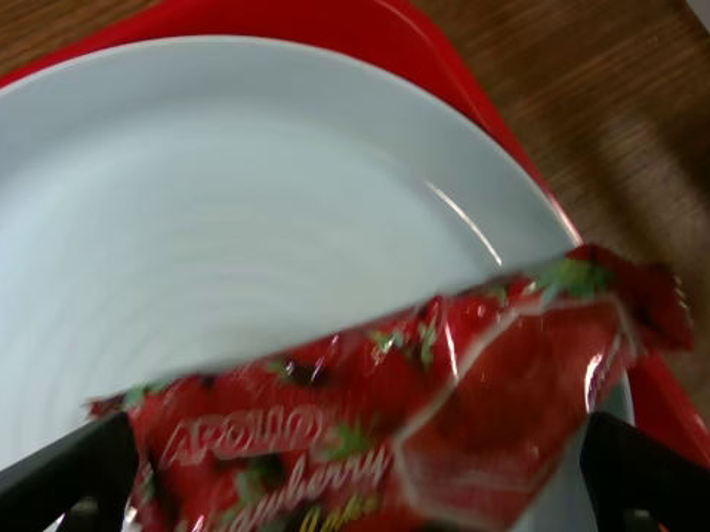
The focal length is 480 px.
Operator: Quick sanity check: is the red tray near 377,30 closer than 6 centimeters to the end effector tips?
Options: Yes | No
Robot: No
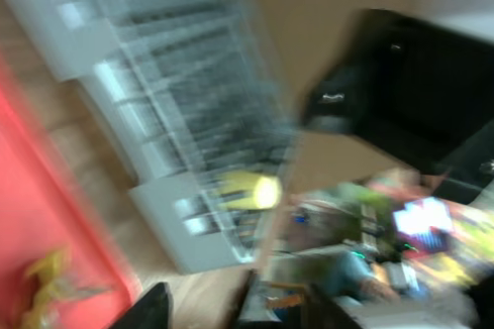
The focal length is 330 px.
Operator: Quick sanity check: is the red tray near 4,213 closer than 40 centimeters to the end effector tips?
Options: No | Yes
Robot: Yes
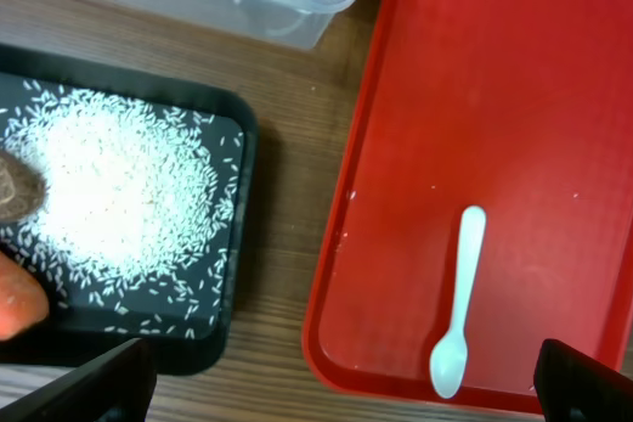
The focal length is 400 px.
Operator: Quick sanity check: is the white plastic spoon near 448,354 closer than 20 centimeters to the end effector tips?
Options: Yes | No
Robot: No
